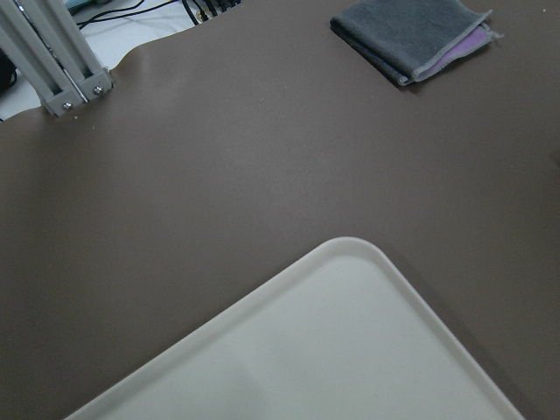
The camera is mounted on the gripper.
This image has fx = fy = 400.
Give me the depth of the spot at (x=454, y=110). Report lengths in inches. Around 14.8 inches.
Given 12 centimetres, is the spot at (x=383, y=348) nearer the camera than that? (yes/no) No.
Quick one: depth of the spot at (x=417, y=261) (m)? Around 0.313 metres.
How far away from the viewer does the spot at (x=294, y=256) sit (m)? Around 0.322 metres.
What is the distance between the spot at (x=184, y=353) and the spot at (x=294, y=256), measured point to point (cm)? Around 10.8 centimetres.
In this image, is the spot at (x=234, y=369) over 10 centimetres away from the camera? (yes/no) Yes.
